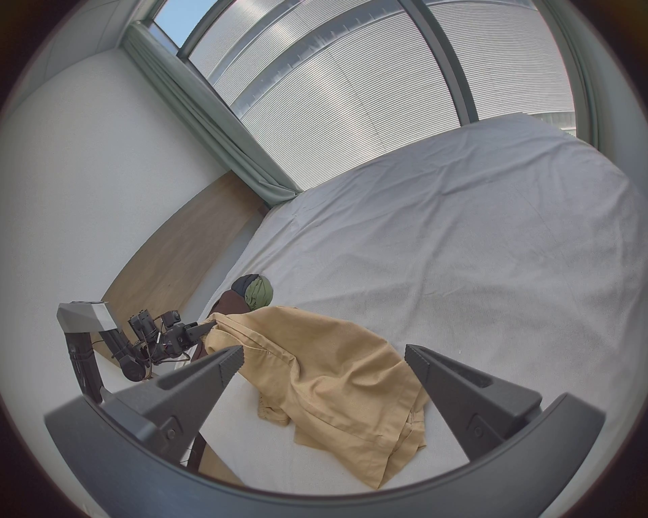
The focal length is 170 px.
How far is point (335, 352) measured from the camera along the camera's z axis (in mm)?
237

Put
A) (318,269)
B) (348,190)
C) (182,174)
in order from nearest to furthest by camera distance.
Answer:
(318,269) → (348,190) → (182,174)

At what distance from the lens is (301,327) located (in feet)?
0.916

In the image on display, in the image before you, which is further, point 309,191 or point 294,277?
point 309,191

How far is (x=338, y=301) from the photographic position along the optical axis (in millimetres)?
395

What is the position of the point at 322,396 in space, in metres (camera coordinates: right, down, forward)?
(-0.001, 0.176, 0.188)

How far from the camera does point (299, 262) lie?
602 millimetres

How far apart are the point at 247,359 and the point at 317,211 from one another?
0.701 m

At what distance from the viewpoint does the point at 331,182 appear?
1071 millimetres

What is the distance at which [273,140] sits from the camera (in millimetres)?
1091

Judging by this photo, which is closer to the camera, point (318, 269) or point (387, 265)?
point (387, 265)

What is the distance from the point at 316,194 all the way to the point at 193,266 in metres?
0.856

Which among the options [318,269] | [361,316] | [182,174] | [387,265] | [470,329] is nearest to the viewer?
[470,329]

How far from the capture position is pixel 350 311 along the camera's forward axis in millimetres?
358

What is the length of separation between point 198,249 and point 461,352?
1222 millimetres

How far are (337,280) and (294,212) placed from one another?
0.693 meters

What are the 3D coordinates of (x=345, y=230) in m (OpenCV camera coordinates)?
(0.075, -0.096, 0.578)

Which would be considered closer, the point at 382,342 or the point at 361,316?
the point at 382,342

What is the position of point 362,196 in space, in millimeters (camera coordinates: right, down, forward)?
(161, -257, 684)

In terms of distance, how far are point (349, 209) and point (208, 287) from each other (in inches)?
36.72

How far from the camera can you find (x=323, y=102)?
2.876ft

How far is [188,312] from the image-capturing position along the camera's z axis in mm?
818

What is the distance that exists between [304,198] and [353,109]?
672 millimetres
